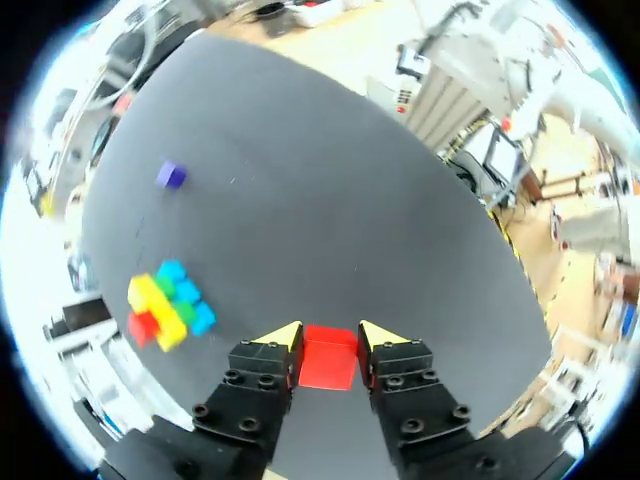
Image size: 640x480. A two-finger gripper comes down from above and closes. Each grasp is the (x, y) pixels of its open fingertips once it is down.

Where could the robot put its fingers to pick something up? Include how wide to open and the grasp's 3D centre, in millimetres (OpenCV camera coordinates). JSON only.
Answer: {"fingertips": [[161, 196], [195, 161]], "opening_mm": 83, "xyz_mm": [-226, -96, 240]}

